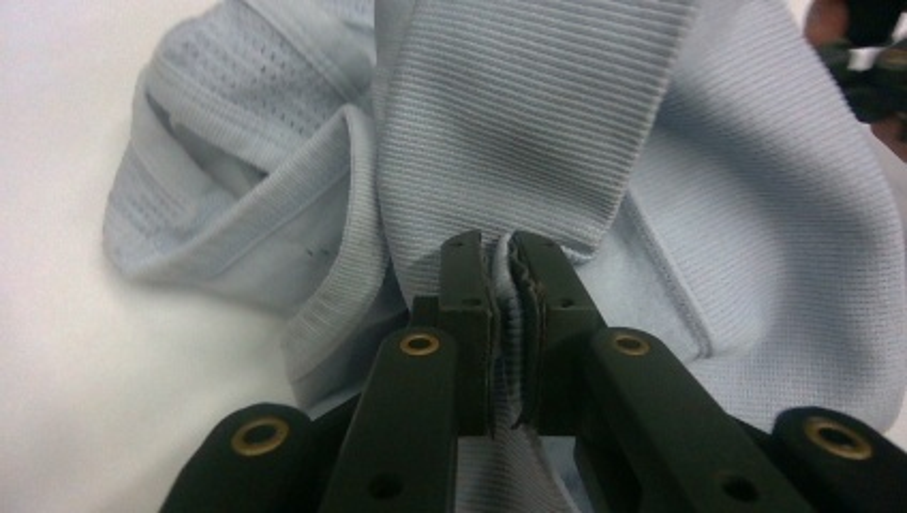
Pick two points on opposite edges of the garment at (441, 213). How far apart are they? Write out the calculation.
Actual span: about 23.5 cm
Opposite edges: (108, 213), (895, 213)
Apparent span = 895 - 108 = 787 px
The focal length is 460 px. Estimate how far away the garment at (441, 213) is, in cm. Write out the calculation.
Depth = focal length * actual span / apparent span = 460 * 23.5 / 787 = 13.7 cm
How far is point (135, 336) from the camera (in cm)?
15.6
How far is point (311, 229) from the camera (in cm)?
16.5
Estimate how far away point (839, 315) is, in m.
0.126
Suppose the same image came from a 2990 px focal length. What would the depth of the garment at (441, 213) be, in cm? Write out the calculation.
Depth = focal length * actual span / apparent span = 2990 * 23.5 / 787 = 89.3 cm
